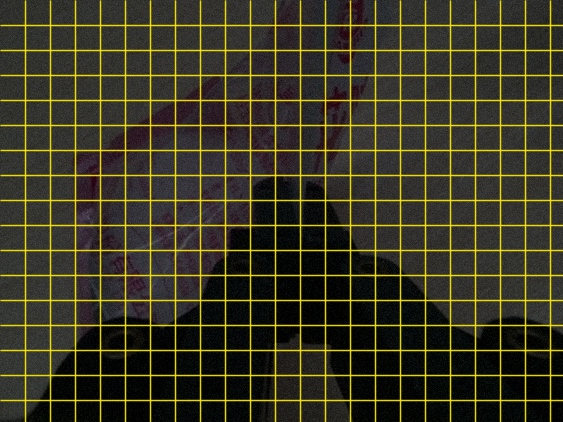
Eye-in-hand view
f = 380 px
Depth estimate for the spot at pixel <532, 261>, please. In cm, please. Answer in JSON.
{"result_cm": 17.4}

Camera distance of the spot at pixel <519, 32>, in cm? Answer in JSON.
{"result_cm": 24.3}

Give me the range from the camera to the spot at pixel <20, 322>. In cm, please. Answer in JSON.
{"result_cm": 16.8}

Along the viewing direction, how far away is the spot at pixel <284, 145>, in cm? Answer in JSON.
{"result_cm": 12.7}

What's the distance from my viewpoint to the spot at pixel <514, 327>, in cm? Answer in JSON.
{"result_cm": 6.3}

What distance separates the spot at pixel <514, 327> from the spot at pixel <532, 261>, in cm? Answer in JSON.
{"result_cm": 13.2}

